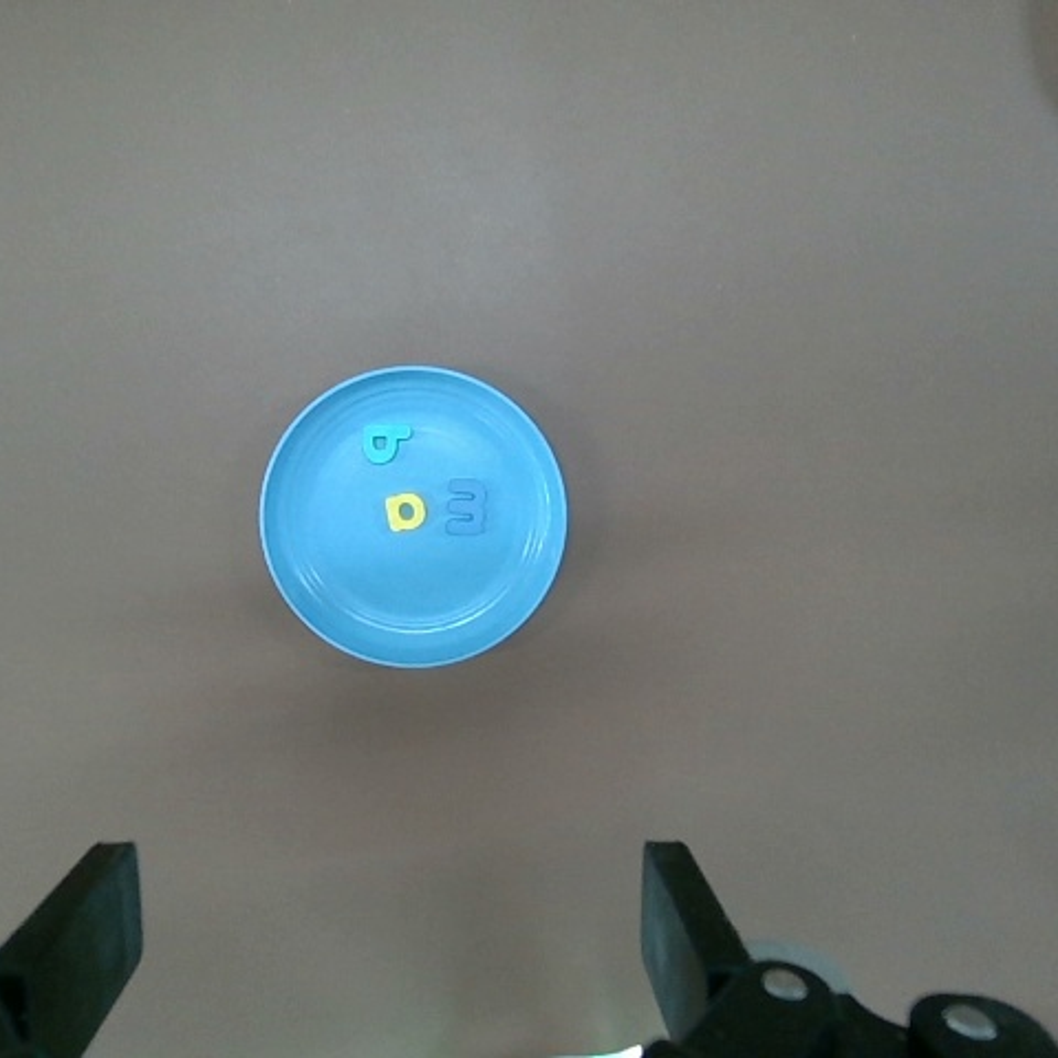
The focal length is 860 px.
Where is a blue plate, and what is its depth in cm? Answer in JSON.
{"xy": [397, 607], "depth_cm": 57.6}
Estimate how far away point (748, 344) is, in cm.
55.8
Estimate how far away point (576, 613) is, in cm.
58.9
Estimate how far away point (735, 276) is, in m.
0.550
